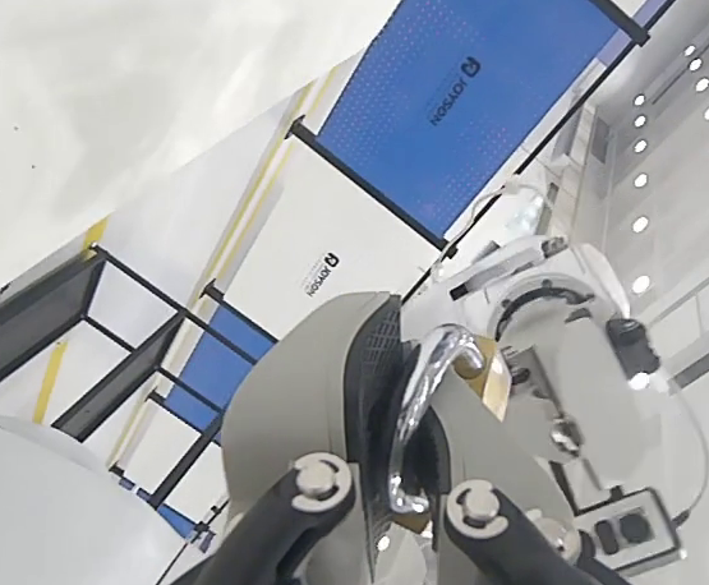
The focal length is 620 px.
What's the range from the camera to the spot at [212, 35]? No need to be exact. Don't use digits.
Thirty-three centimetres
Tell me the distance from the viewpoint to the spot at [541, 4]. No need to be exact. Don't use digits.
Two hundred eighty-eight centimetres
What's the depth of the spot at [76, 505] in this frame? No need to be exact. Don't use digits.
Forty-eight centimetres
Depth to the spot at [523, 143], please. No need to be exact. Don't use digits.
Three hundred twenty-four centimetres
